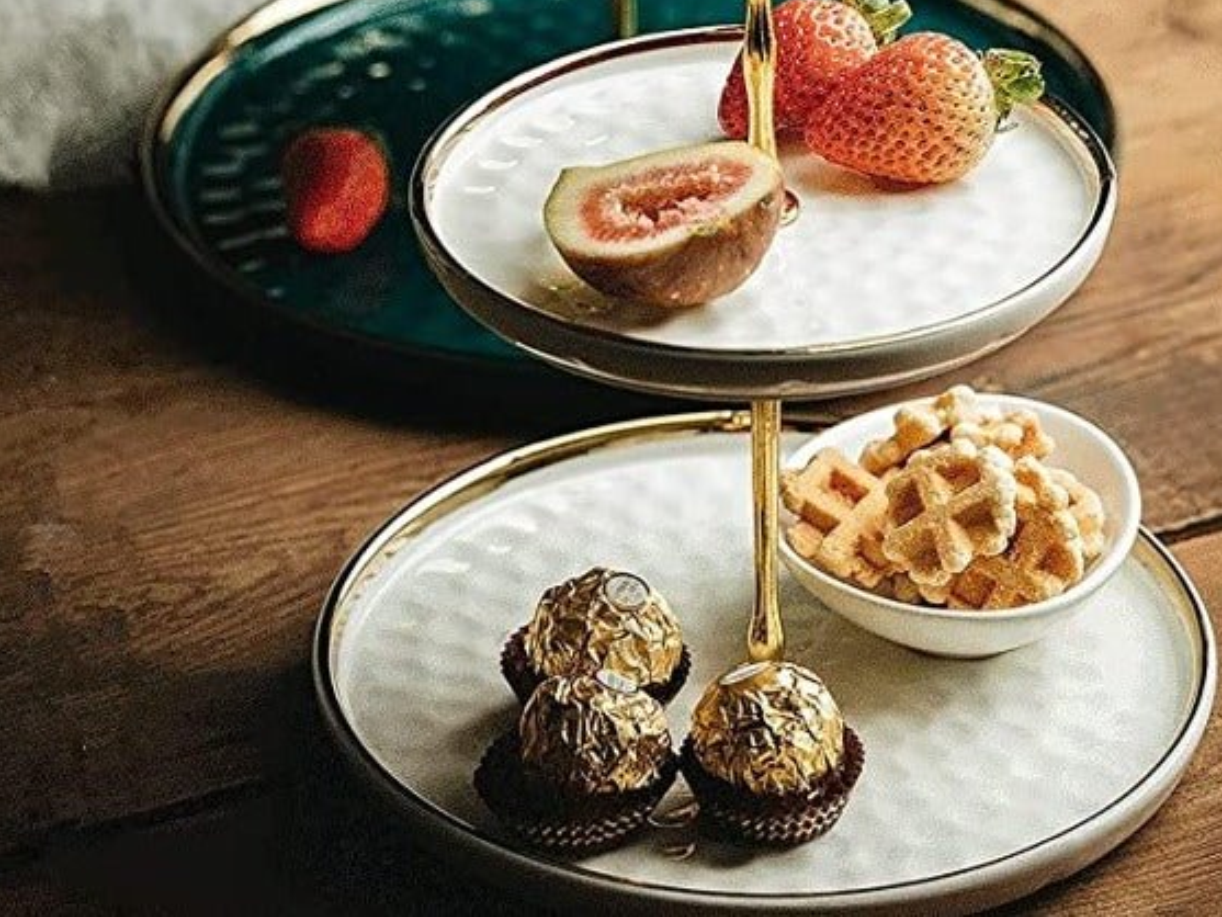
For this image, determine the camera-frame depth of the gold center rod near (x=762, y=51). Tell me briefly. 35.1 inches from the camera.
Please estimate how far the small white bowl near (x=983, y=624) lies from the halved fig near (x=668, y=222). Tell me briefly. Just about 6.1 inches.
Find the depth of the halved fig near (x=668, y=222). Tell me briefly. About 34.1 inches.
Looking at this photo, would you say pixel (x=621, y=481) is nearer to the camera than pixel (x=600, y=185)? Nope.
